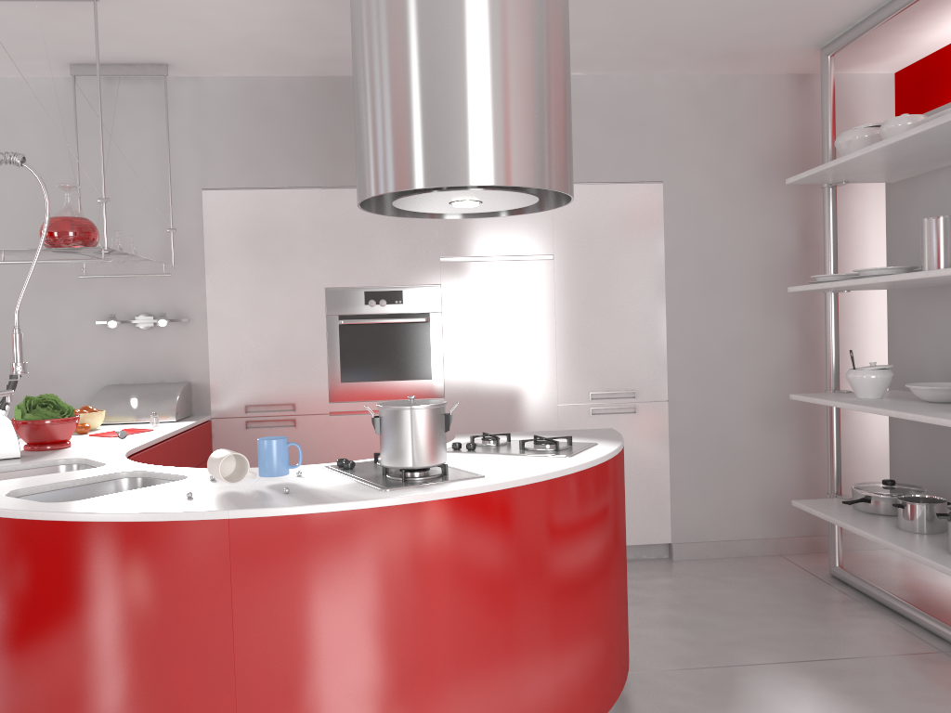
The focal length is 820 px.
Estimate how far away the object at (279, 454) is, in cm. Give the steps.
Opposite edges: (257, 456), (302, 456)
Actual span ≈ 12.1 cm
Span in the image = 302 - 257 = 45 px
Depth = focal length · actual span / span in the image = 820 · 12.1 / 45 = 220.5 cm
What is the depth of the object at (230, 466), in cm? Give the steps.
Opposite edges: (207, 466), (249, 466)
Actual span ≈ 11.1 cm
Span in the image = 249 - 207 = 42 px
Depth = focal length · actual span / span in the image = 820 · 11.1 / 42 = 216.7 cm
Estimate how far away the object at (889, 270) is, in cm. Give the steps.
Opposite edges: (854, 272), (917, 267)
Actual span ≈ 26.0 cm
Span in the image = √((917 - 854)² + (272 - 267)²) = 63 px
Depth = focal length · actual span / span in the image = 820 · 26.0 / 63 = 338.4 cm
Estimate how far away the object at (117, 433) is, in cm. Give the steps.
Opposite edges: (92, 436), (152, 429)
Actual span ≈ 25.5 cm
Span in the image = √((152 - 92)² + (436 - 429)²) = 60 px
Depth = focal length · actual span / span in the image = 820 · 25.5 / 60 = 348.5 cm
